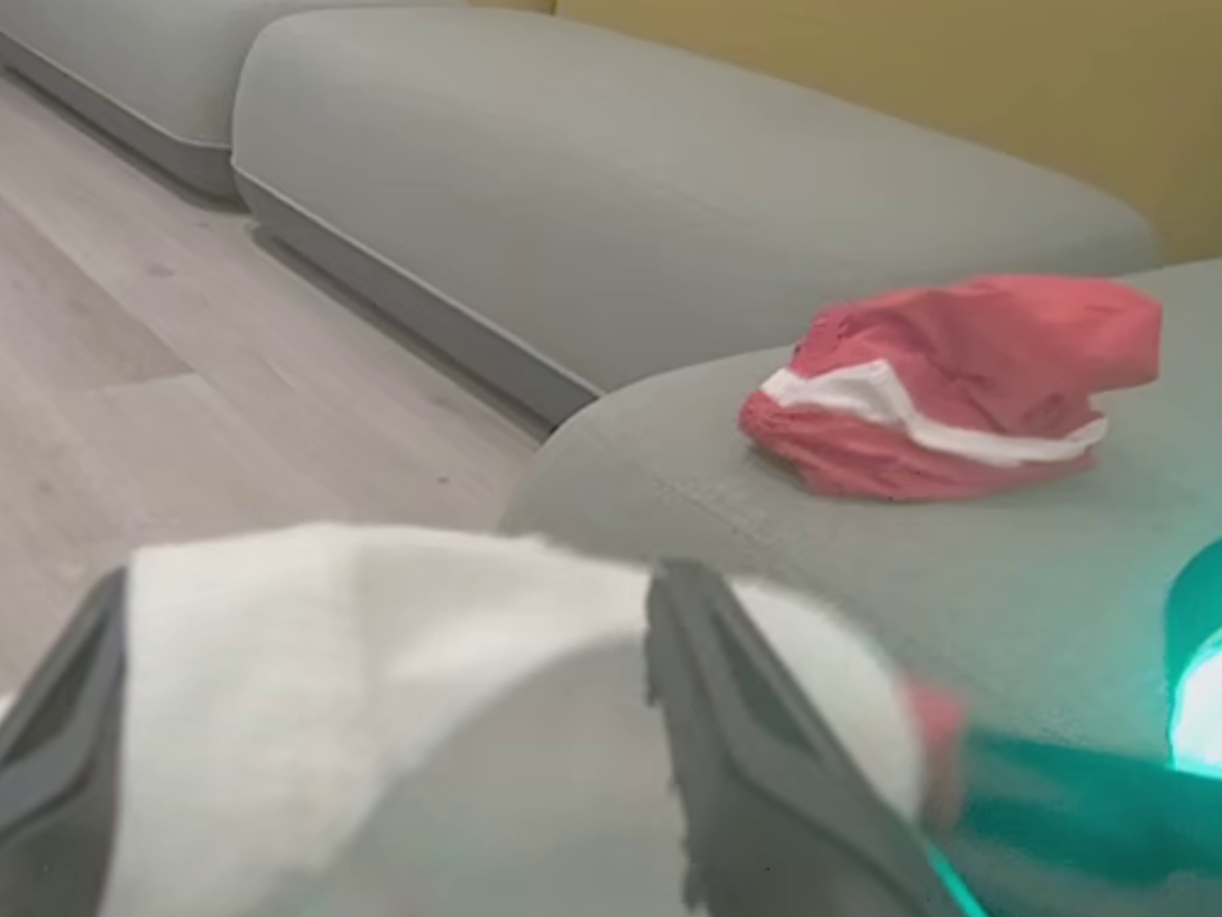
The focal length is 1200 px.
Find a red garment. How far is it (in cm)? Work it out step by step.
Position in the image: (930, 406)
Opposite edges: (741, 425), (1156, 358)
Size in pixels = sqrt((1156 - 741)**2 + (425 - 358)**2) = 420 px
Real size ~ 20.0 cm
Depth = focal length * real size / size in pixels = 1200 * 20.0 / 420 = 57.1 cm
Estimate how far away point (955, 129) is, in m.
1.593
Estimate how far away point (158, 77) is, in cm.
200.9
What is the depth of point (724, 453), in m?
0.658
